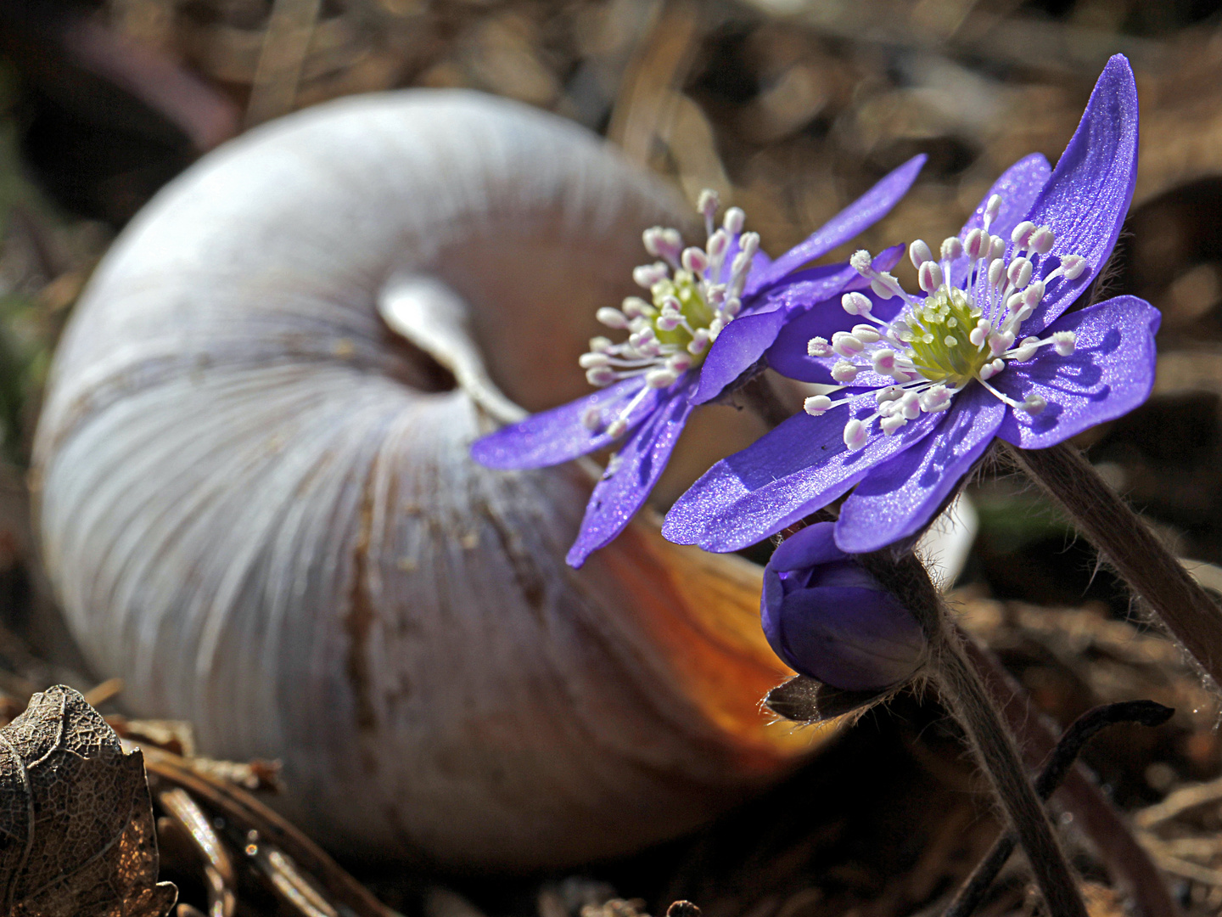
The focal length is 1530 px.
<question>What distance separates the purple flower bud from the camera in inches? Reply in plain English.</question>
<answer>It's roughly 2.2 inches from the lens.</answer>
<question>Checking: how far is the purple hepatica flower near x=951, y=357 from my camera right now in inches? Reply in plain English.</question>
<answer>Somewhere near 2.4 inches.</answer>
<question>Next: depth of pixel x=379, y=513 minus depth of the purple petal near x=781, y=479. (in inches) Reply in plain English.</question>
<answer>1.0 inches.</answer>
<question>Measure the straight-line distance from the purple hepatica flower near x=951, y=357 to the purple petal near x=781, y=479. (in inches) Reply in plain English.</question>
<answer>Roughly 0.3 inches in a straight line.</answer>
